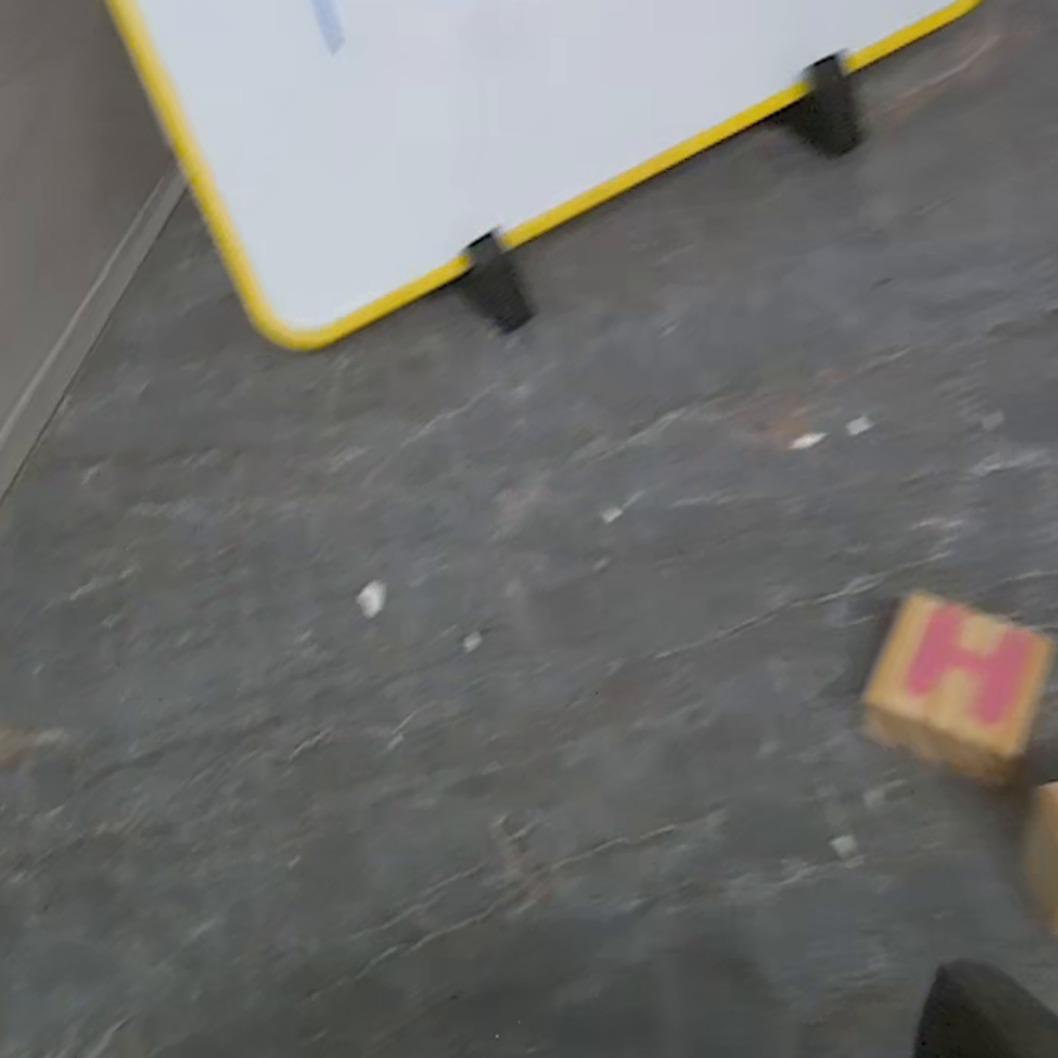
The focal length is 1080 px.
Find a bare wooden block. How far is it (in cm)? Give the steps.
Position in the image: (957, 679)
Edge pixels: (933, 758), (982, 613)
Span in pixels = √((982 - 933)² + (758 - 613)²) = 153 px
True span ≈ 3.3 cm
Depth = focal length × true span / span in pixels = 1080 × 3.3 / 153 = 23.3 cm
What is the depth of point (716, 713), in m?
0.255
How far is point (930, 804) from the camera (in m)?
0.228
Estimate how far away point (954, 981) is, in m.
0.092
